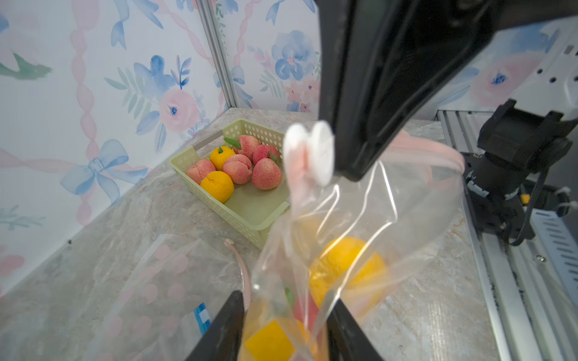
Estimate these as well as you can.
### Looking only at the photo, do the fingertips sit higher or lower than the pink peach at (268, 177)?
Lower.

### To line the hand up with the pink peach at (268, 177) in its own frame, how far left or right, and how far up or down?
Left: 1.4 in; down: 3.5 in.

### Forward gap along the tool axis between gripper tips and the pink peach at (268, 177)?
About 12.4 in.

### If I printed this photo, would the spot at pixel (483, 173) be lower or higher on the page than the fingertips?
Higher.

